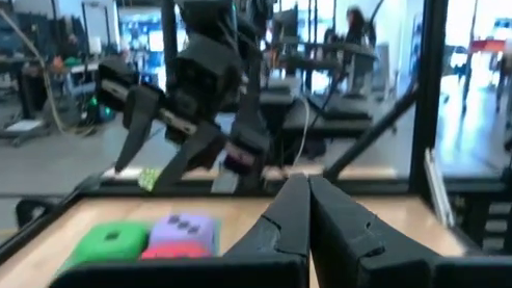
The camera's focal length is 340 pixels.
- What's the left-right separation from the fingertips to the purple die at (182, 227)? Answer in cm. Format: JSON Count left as positive.
- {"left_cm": 13.8}
- How far back from the lens is the purple die at (182, 227)? Answer in cm. Format: JSON
- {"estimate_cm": 45.6}
- To aim the TCP right at the purple die at (182, 227), is that up or down in the image? Format: JSON
- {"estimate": "down"}
